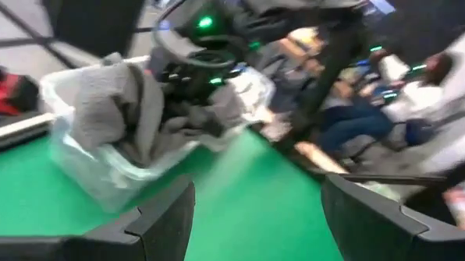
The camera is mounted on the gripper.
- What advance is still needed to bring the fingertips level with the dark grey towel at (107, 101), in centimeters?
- 22.8 cm more.
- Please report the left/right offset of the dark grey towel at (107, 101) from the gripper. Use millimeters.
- About 176 mm left, I think.
